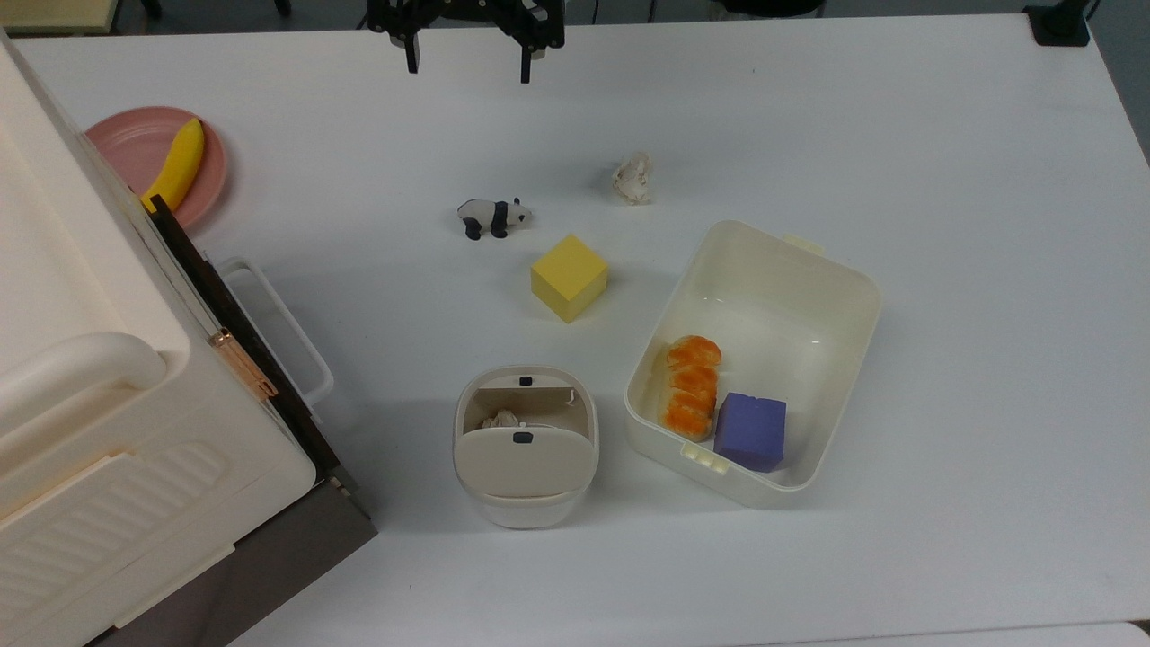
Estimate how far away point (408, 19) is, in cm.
60.7
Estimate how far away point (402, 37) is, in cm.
62.3
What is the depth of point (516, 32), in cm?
61.2
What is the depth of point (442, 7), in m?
0.588
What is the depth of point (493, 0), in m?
0.589
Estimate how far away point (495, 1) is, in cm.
59.2
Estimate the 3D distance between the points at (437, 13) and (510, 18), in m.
0.054
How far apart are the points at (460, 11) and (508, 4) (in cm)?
3.7
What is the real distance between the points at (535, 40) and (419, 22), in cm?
8.9
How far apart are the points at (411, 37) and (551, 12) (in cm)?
11.8
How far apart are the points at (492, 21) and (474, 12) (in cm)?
1.5
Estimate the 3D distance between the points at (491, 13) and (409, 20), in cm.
6.5
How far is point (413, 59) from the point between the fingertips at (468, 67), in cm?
4.6
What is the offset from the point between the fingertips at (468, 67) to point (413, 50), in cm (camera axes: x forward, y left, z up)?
-2.4, 4.1, 0.6
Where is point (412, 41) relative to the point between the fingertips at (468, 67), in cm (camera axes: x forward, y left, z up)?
-3.4, 4.0, 1.0
